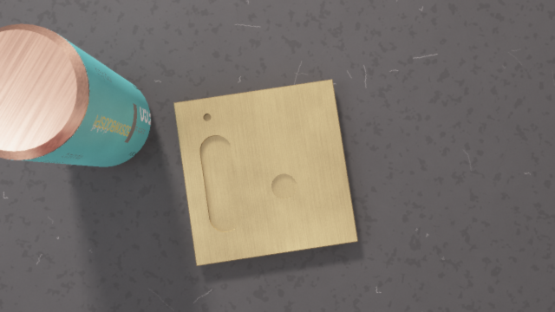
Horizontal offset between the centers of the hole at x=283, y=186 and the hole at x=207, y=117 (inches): 2.8in
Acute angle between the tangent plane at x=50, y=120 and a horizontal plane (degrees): 0 deg
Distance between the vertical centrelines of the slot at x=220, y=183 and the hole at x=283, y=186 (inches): 1.7in
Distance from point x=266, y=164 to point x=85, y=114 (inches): 5.3in
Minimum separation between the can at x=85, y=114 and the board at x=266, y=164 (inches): 0.8in
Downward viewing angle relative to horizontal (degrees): 87 deg
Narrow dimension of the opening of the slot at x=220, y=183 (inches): 0.9in
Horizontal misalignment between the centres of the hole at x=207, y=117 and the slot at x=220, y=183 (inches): 1.8in
